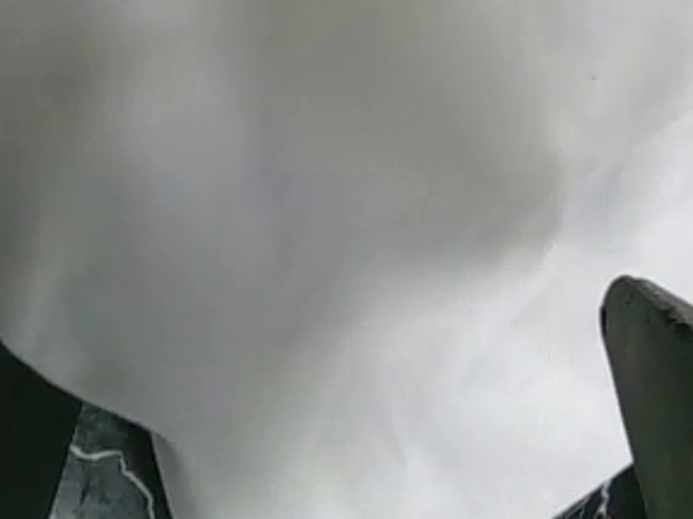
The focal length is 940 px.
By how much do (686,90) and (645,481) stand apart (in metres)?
0.076

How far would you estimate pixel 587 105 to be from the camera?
0.161 m

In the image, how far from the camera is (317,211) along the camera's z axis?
14.9 centimetres

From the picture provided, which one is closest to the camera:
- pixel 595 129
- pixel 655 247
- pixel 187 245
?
pixel 187 245

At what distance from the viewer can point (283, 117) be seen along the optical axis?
14.2 centimetres

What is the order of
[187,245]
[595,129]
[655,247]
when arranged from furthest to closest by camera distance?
[655,247]
[595,129]
[187,245]

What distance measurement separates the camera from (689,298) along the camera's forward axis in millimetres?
195

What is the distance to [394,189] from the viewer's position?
6.01 inches

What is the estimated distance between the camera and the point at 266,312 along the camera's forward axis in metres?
0.151

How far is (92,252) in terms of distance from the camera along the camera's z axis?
0.133 m

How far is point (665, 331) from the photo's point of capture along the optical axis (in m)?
0.123

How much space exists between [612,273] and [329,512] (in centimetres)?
7.0

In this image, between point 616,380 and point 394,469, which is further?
point 394,469

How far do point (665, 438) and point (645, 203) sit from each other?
68mm

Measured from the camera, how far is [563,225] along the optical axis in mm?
171

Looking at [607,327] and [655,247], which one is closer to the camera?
[607,327]

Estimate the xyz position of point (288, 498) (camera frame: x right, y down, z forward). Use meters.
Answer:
(-0.010, 0.042, 0.170)

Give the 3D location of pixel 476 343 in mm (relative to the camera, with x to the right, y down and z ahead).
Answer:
(24, 15, 176)

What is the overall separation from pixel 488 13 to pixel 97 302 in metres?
0.075

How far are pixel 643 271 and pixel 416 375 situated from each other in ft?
0.170

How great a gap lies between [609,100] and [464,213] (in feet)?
0.109

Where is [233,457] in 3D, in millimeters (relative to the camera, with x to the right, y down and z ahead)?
(-19, 33, 160)

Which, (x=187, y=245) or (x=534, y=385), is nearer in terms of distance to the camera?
(x=187, y=245)
